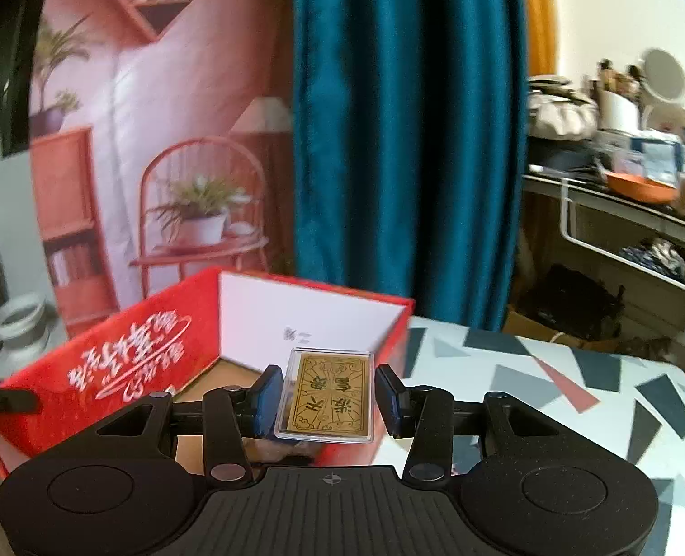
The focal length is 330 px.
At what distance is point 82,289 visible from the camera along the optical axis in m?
0.806

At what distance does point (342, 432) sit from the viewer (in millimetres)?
114

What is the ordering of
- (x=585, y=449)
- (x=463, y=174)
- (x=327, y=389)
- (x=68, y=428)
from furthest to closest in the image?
(x=463, y=174) → (x=68, y=428) → (x=327, y=389) → (x=585, y=449)

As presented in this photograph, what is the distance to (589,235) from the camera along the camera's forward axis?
21.42 inches

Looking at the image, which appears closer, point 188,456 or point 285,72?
point 188,456

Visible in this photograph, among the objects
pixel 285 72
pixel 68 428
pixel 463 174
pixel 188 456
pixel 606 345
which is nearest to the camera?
pixel 68 428

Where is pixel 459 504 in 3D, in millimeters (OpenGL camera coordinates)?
(21, -39, -47)

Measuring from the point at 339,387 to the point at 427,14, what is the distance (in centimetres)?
57.2

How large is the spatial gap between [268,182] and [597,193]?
3.076ft

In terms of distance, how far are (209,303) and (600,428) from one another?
488mm

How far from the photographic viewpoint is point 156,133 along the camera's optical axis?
81.6cm

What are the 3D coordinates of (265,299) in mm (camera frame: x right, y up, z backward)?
(-82, -23, -356)

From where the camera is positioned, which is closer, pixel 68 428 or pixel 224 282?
pixel 68 428

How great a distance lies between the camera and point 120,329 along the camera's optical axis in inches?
9.94

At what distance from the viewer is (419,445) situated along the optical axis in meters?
0.065

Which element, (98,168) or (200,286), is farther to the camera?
(98,168)

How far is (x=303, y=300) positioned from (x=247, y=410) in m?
0.248

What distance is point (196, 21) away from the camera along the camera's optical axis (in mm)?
744

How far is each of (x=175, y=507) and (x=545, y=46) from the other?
1.233m

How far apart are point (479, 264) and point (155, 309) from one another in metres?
0.560

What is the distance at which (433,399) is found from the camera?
8.7cm

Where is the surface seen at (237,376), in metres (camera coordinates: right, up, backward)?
(-0.123, -0.116, -0.372)

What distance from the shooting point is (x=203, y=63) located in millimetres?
814
